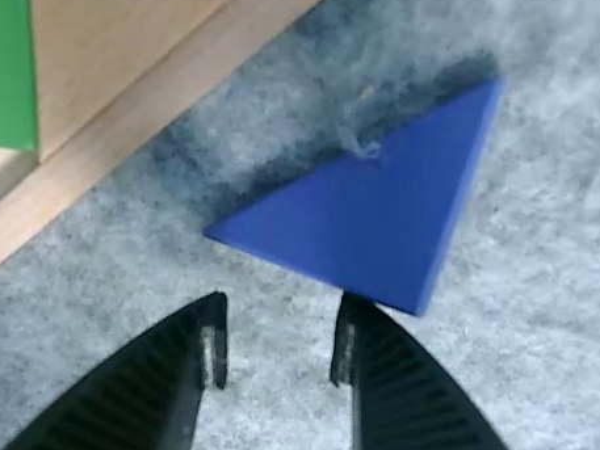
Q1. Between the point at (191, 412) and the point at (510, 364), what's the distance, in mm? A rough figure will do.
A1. 80 millimeters

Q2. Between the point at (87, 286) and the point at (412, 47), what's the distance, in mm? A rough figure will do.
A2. 88 millimeters

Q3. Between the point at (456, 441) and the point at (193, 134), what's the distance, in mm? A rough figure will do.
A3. 74 millimeters

